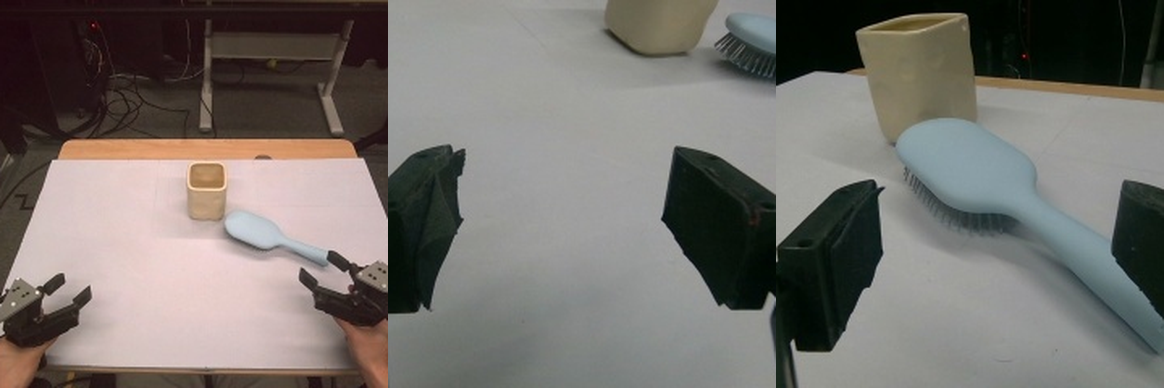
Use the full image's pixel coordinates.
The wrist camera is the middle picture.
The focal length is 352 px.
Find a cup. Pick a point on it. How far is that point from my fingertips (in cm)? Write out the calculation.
Where the fingertips would meet: pixel (560, 178), depth ≈ 10.8 cm
Cup: pixel (660, 25), depth ≈ 31.2 cm
Ahead = object depth - fingertip depth = 31.2 - 10.8 = 20.4 cm
Right of the fingertips ≈ 9.8 cm
Down from the fingertips ≈ -14.7 cm
Total distance = √(ahead² + right² + down²) = √(20.4² + 9.8² + (-14.7)²) = 27.0 cm
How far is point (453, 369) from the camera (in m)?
0.119
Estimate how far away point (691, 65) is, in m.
0.344
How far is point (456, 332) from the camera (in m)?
0.128
